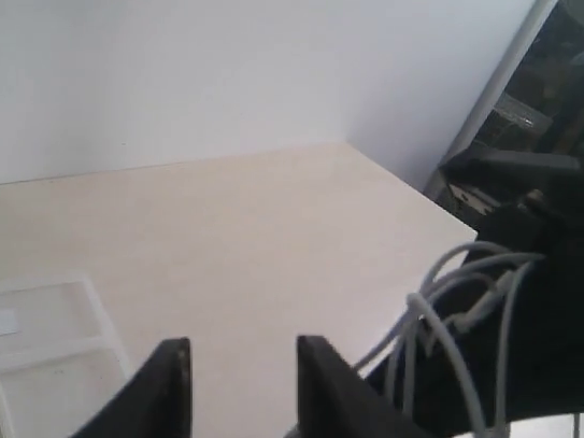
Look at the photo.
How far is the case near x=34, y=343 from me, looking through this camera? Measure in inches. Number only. 19.1
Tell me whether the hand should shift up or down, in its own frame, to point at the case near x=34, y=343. down
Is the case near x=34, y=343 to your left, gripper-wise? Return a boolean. True
